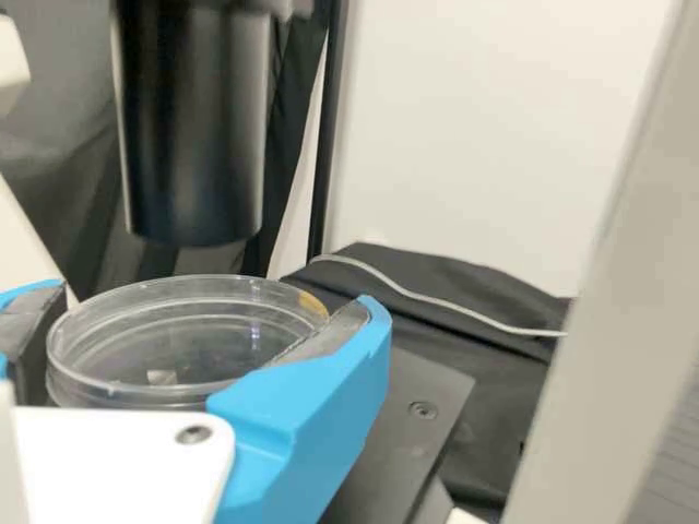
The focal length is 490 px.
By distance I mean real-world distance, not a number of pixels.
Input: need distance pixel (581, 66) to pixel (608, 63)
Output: ~1.6 inches
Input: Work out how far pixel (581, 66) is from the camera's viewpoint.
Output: ~32.4 inches
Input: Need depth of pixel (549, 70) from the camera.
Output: ~33.3 inches
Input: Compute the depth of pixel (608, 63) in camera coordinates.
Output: ~31.6 inches
